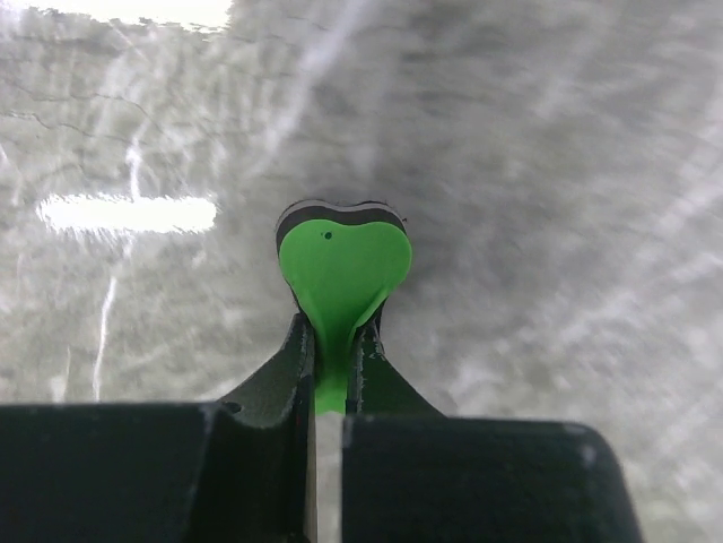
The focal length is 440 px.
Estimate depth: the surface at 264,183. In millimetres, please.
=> 144 millimetres
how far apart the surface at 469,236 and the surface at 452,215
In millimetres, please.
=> 12 millimetres
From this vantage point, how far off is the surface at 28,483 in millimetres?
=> 30 millimetres
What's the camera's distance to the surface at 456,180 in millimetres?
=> 154 millimetres
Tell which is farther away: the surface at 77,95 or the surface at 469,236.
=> the surface at 469,236
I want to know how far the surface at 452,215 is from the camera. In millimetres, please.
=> 160 millimetres
